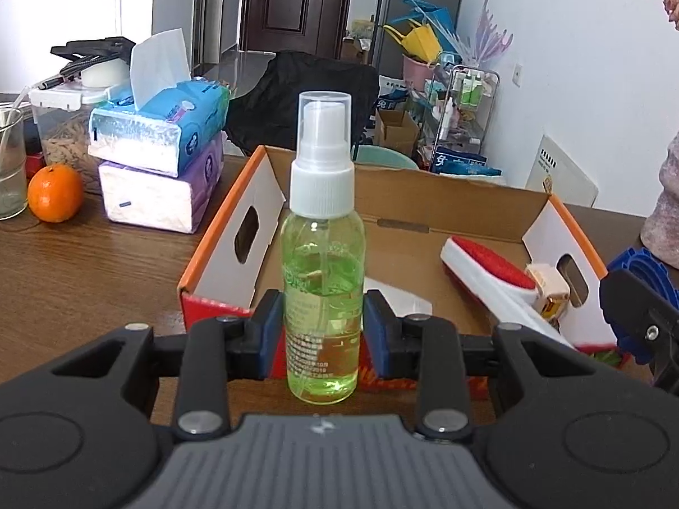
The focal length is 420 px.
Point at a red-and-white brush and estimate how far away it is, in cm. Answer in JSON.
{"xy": [490, 277], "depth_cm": 29.4}
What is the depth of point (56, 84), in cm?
39.9
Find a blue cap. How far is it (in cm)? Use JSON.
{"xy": [644, 266], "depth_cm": 15.2}
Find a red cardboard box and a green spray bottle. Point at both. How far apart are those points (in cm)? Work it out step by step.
Red cardboard box: at (237, 241), depth ≈ 32.5 cm
Green spray bottle: at (322, 266), depth ≈ 13.6 cm
Offset in the image plane ≈ 6.9 cm
Depth offset = 32.5 - 13.6 = 18.9 cm
Distance = √(offset in the image plane² + depth offset²) = √(6.9² + 18.9²) = 20.1 cm
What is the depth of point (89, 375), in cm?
7.4
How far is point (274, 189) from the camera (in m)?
0.43
